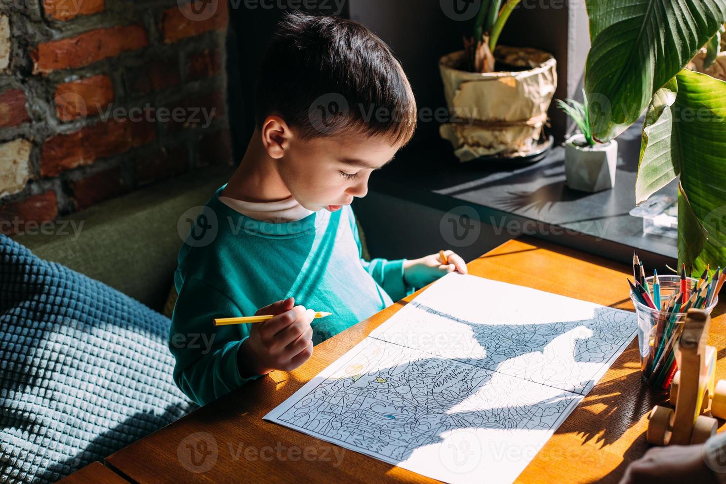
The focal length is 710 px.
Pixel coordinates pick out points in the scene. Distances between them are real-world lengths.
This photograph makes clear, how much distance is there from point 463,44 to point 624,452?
1194mm

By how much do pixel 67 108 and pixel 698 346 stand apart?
3.94 ft

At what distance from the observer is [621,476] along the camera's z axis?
2.17ft

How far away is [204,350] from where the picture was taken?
89 cm

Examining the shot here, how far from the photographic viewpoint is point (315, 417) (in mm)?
766

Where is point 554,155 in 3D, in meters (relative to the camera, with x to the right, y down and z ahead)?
(0.42, -0.19, 1.56)

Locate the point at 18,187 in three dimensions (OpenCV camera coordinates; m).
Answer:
(-0.65, -0.10, 1.34)

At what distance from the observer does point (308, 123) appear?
2.89 ft

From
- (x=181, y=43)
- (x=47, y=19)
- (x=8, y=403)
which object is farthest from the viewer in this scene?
(x=181, y=43)

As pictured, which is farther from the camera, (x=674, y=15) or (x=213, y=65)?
(x=213, y=65)

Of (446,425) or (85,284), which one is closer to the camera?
(446,425)

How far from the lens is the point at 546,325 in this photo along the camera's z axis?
36.5 inches

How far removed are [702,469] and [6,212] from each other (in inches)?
49.0

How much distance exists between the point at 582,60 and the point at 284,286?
916 mm

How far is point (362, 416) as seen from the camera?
765 millimetres

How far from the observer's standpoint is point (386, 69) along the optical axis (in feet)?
2.91

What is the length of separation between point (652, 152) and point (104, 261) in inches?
39.5

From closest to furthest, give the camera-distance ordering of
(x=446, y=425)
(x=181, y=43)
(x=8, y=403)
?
(x=446, y=425), (x=8, y=403), (x=181, y=43)

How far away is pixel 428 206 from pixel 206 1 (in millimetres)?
688

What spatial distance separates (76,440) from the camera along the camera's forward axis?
1.03m

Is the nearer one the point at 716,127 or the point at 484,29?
the point at 716,127

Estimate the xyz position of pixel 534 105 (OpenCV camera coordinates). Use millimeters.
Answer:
(343, -274, 1430)

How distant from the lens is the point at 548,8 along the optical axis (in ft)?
4.95
